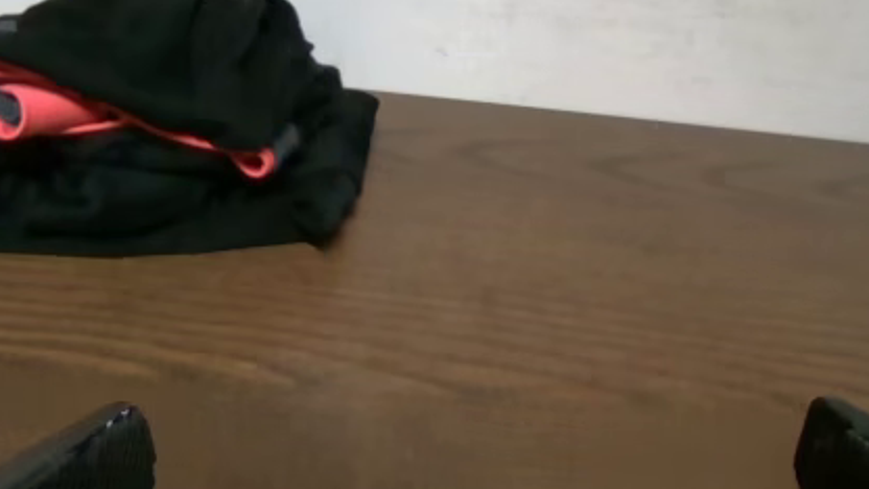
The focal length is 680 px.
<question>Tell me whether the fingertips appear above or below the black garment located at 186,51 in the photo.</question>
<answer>below</answer>
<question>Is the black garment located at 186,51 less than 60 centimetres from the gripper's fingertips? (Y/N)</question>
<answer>Y</answer>
